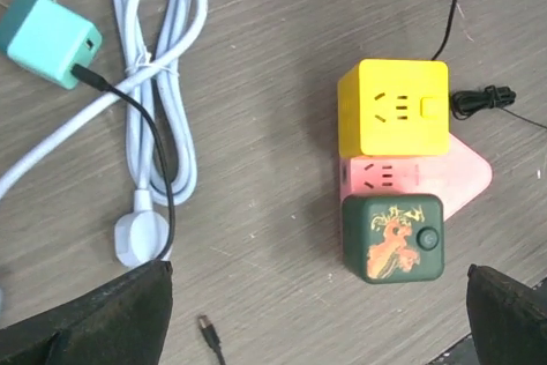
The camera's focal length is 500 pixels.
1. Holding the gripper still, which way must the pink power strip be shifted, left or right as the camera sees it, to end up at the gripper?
Left.
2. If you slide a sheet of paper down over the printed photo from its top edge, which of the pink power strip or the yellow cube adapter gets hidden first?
The yellow cube adapter.
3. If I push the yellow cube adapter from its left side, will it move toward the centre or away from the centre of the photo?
Away from the centre.
